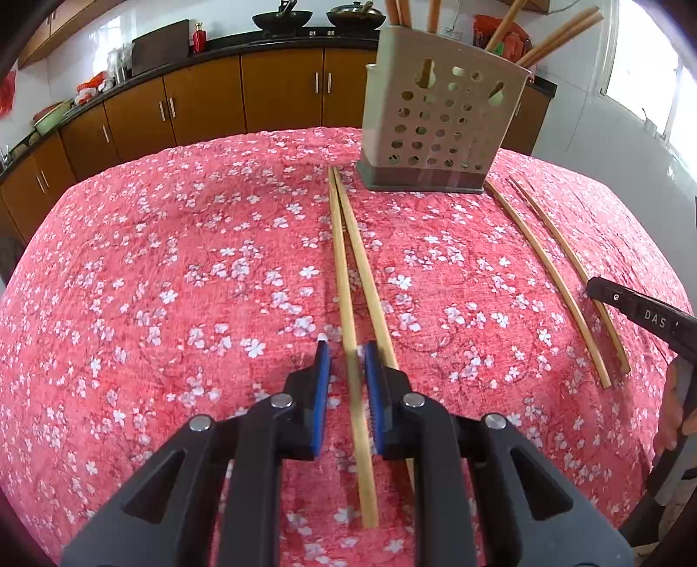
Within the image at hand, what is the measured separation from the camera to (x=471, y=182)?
23.5 centimetres

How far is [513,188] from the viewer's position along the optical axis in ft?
0.883

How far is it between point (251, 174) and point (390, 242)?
15.5 cm

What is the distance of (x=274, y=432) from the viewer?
0.210ft

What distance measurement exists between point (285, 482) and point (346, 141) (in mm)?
324

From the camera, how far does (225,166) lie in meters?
0.243

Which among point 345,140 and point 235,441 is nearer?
point 235,441

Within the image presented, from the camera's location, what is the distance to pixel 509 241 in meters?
0.199

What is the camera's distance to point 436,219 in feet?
0.676

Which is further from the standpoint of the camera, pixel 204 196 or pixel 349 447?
pixel 204 196

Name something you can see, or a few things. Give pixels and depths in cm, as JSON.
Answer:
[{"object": "beige perforated utensil holder", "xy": [440, 122], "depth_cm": 17.8}, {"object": "red floral tablecloth", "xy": [174, 270], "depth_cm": 15.6}]

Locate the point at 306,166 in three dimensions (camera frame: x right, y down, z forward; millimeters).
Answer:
(-41, -117, 246)

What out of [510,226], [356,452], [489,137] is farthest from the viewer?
[510,226]

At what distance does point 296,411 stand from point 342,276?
9.4 centimetres

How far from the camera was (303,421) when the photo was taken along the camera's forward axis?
0.072m

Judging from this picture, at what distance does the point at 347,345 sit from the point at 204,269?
0.345 feet

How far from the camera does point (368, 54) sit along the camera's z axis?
91.1cm

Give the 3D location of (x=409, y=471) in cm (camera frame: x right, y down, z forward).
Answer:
(2.7, 8.2, 9.5)
